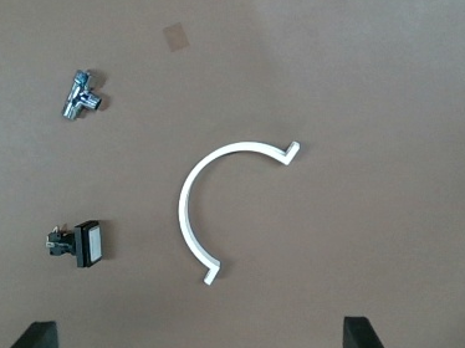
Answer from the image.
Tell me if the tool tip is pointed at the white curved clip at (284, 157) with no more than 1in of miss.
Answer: Nope.
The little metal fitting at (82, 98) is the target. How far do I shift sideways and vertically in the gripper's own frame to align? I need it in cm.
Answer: Left by 16.8cm and up by 8.3cm.
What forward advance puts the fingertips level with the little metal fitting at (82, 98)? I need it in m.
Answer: 0.409m.
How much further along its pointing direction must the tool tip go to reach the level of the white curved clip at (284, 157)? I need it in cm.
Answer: 40.0cm.
